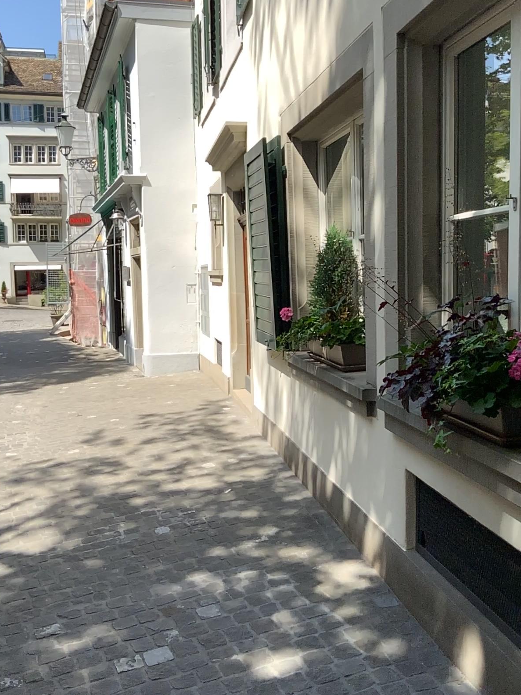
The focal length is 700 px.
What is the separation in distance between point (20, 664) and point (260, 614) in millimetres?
984

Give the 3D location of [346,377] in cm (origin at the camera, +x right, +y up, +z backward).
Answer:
(45, -16, -365)

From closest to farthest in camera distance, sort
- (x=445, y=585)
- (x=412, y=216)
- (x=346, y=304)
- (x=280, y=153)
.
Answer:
(x=445, y=585) → (x=412, y=216) → (x=346, y=304) → (x=280, y=153)

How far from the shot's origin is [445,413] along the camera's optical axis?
2.38m

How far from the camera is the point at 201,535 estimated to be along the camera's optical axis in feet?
13.0

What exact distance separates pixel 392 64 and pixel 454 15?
1.33ft

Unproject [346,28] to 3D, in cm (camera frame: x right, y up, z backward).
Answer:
(42, 155, -338)

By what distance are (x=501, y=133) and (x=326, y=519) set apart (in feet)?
7.74

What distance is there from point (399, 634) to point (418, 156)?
1.95m

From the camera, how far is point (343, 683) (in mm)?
2510

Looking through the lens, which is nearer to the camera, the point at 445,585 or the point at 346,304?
the point at 445,585

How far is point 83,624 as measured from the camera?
3.08 metres

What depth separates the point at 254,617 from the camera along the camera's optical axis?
3016mm

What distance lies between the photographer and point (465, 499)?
2.46 meters

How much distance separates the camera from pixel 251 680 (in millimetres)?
2576

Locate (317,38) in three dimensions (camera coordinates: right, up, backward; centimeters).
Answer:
(32, 173, -389)

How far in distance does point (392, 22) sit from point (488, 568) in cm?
215

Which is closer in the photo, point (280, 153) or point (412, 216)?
point (412, 216)

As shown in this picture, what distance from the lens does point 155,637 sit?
2.92 m

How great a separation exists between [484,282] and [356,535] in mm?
1541

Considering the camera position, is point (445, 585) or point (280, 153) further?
point (280, 153)

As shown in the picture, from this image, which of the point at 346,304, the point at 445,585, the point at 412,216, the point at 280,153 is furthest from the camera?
the point at 280,153

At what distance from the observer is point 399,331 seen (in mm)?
2936
